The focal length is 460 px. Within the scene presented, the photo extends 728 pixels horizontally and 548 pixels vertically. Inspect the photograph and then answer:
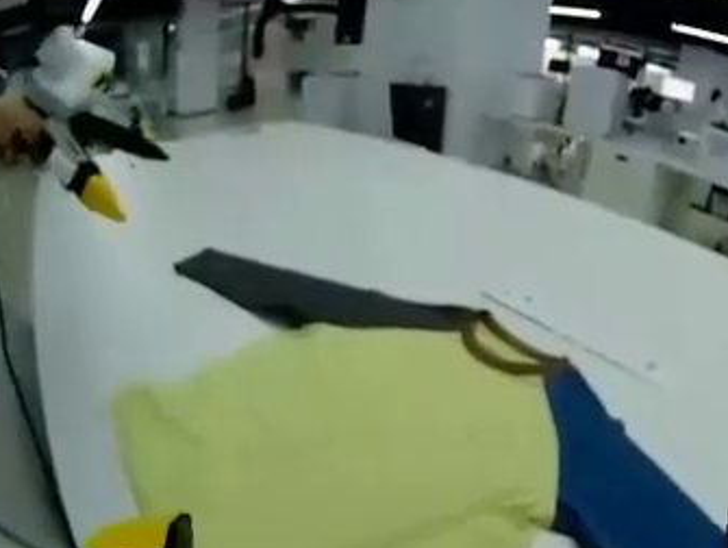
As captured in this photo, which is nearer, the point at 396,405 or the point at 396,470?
the point at 396,470

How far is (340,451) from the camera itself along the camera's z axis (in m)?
0.38

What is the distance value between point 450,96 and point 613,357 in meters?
2.68

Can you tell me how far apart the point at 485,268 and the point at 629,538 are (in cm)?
48.7

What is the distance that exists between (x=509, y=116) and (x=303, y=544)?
9.229 ft

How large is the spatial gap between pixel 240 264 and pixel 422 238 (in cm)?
31.6

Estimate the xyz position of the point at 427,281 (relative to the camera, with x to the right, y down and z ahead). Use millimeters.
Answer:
(91, 11, 662)

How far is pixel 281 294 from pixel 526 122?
236.0cm

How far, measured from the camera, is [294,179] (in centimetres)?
115.7

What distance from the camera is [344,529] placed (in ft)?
1.01

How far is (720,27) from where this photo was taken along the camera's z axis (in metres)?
4.32

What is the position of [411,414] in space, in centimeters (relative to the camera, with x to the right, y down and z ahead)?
(4.3, 13.1, 41.8)

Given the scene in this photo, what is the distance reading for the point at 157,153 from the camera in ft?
1.65

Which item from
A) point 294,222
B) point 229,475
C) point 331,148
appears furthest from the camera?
point 331,148

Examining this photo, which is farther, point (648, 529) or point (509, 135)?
point (509, 135)

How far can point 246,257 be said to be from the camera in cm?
73.5

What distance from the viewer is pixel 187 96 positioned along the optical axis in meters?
6.42

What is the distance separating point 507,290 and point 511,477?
0.34m

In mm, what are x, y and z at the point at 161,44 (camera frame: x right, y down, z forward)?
(-3169, -3420, 5838)

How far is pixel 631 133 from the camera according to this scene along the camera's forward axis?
258.3 cm

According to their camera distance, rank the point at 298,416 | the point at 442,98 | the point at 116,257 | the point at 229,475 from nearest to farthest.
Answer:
1. the point at 229,475
2. the point at 298,416
3. the point at 116,257
4. the point at 442,98

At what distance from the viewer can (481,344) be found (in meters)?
0.51

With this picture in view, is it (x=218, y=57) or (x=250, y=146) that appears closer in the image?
(x=250, y=146)
